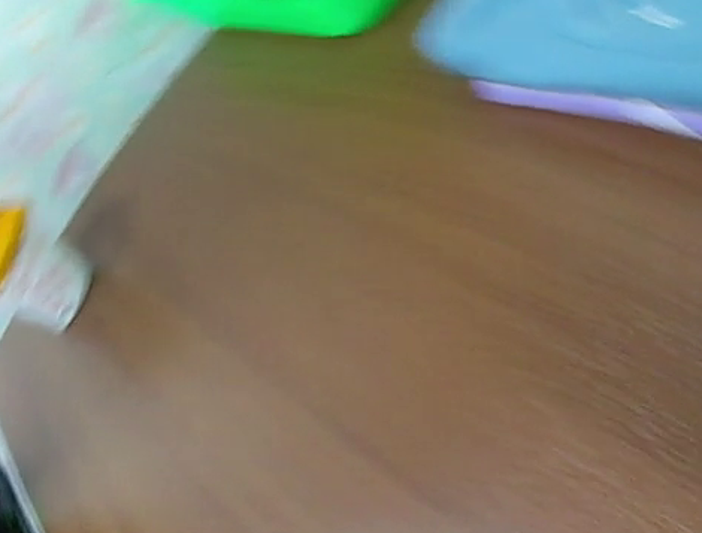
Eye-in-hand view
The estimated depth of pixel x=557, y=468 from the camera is 0.254 m.
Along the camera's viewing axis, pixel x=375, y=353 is 0.333 m out.
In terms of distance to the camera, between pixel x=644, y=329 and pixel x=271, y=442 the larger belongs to pixel x=271, y=442.
